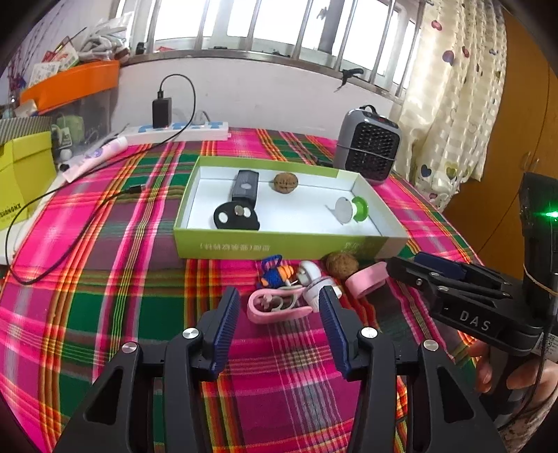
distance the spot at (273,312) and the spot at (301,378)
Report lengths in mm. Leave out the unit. 51
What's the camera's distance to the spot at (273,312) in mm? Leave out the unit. 142
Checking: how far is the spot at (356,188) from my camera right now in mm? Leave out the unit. 315
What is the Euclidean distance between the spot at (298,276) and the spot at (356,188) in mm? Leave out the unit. 211
